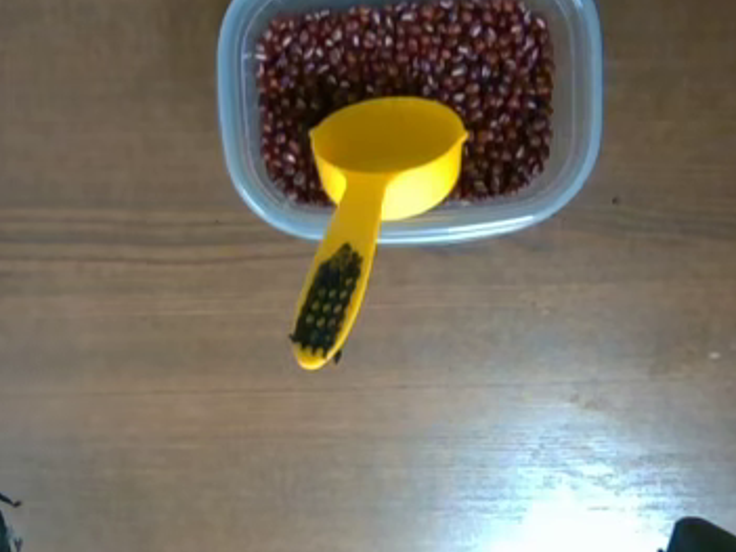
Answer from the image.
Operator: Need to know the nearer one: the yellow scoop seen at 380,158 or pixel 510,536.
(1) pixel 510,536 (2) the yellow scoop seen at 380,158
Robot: (2) the yellow scoop seen at 380,158
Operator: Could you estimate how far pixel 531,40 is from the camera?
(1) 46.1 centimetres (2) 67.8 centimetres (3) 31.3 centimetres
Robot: (3) 31.3 centimetres
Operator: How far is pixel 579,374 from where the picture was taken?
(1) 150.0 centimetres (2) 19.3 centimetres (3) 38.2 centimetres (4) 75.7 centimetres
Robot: (3) 38.2 centimetres
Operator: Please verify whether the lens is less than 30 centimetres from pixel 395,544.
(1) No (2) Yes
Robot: (1) No
